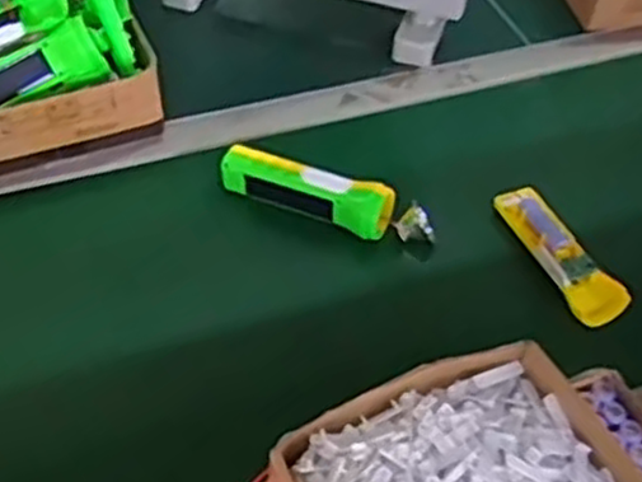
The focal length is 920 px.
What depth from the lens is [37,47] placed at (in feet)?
2.813

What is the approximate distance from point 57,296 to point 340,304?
28.9 centimetres

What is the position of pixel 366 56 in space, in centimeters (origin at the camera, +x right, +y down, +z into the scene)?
(5.2, -20.9, 106.2)

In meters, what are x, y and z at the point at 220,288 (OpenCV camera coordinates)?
(-0.102, 0.048, 0.938)

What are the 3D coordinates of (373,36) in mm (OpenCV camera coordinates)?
(59, -231, 1061)

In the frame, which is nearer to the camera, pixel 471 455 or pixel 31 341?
pixel 471 455

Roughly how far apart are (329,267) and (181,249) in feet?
0.505

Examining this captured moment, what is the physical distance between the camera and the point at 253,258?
91.9 cm

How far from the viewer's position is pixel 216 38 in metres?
1.109

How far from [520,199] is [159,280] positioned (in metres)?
0.370

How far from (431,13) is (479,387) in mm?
563

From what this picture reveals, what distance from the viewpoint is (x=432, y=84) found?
3.368 feet

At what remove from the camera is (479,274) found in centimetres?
89.2

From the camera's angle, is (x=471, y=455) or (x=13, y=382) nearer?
(x=471, y=455)

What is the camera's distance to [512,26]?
3.615 feet

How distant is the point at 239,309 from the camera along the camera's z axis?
942mm

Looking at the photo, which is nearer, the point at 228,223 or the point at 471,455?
the point at 471,455

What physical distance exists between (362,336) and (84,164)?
32.3cm

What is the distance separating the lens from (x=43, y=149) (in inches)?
34.06

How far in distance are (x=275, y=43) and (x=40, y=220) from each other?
1.180ft

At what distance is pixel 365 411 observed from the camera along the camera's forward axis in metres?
0.585
